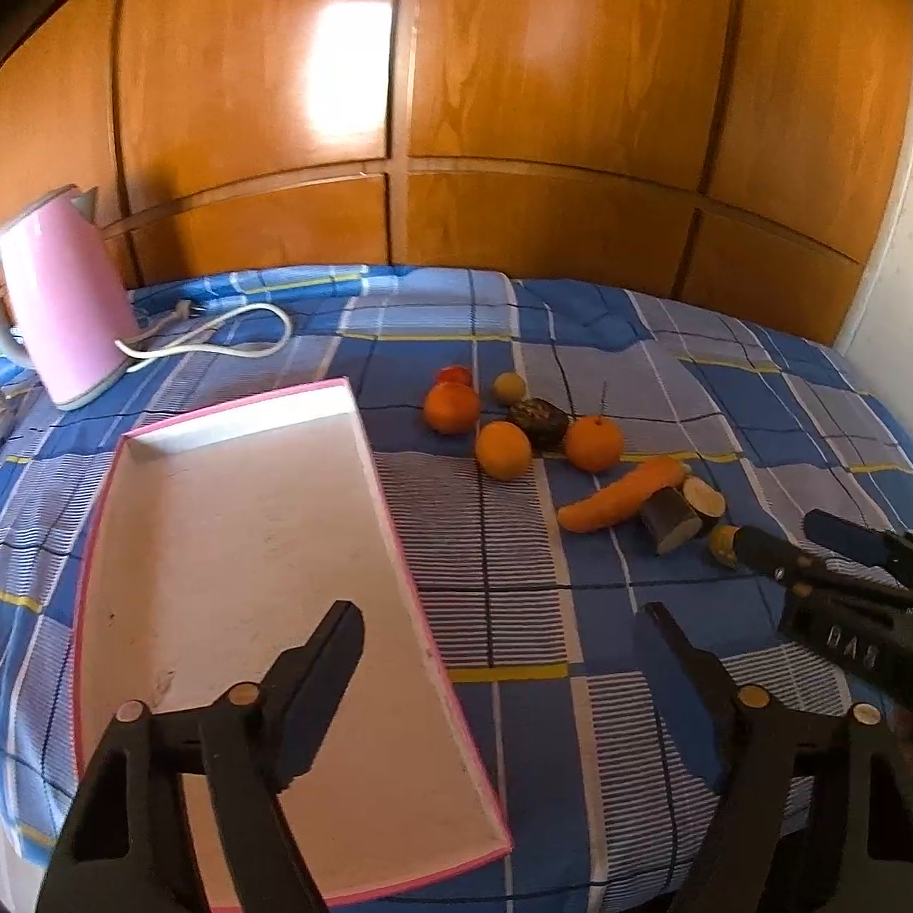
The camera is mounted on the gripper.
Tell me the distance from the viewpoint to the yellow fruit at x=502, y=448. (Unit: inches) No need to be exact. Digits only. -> 10
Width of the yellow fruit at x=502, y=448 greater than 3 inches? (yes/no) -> no
